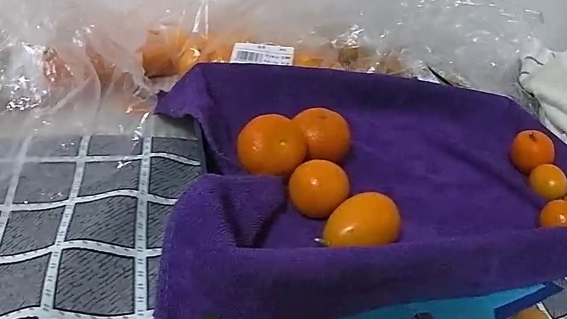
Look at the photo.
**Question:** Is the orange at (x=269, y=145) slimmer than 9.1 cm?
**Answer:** yes

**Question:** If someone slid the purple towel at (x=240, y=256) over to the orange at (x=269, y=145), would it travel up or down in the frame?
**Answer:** up

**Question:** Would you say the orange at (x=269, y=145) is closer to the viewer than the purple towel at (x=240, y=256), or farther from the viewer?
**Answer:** farther

